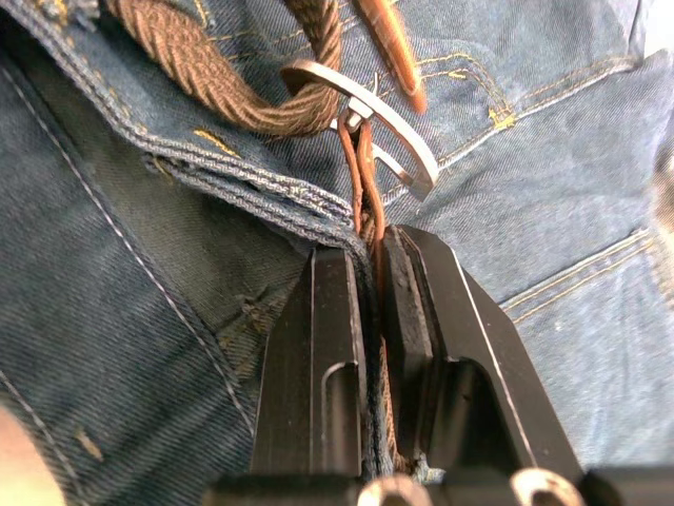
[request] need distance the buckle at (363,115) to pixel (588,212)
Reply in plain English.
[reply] Approximately 0.180 m.
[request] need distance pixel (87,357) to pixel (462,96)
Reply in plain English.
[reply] Approximately 0.178 m.
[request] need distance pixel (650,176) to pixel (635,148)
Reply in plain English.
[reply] Approximately 0.022 m.
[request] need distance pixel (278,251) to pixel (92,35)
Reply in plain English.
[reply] Approximately 0.066 m.
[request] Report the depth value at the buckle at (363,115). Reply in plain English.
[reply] I'd estimate 0.088 m.
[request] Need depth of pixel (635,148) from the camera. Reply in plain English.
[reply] I'd estimate 0.244 m.
